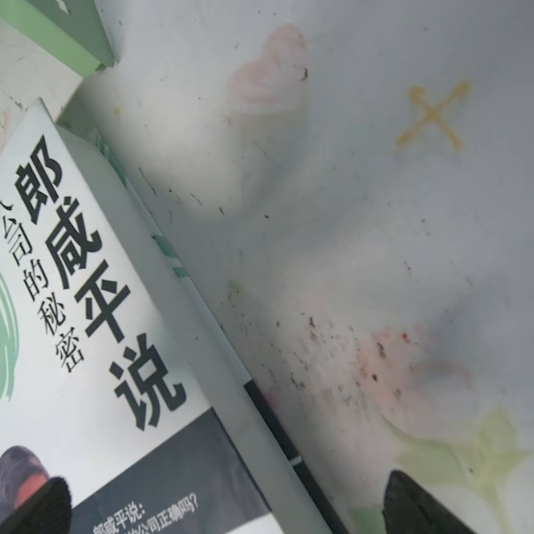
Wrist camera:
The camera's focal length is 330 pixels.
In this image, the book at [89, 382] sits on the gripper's left.
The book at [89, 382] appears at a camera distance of 14.2 cm.
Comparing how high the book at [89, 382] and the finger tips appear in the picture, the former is higher.
